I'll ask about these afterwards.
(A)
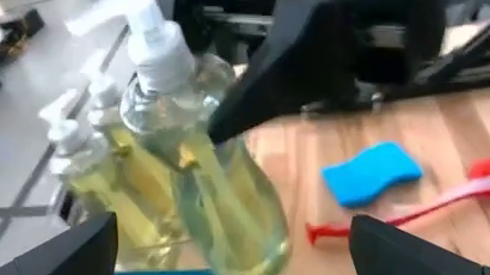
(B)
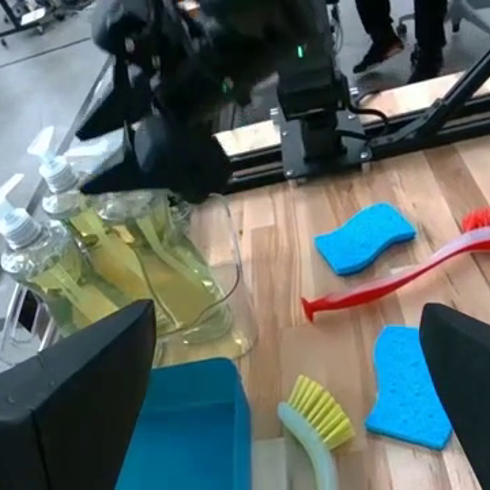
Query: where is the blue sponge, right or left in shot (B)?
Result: right
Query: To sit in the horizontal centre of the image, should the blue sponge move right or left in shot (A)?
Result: left
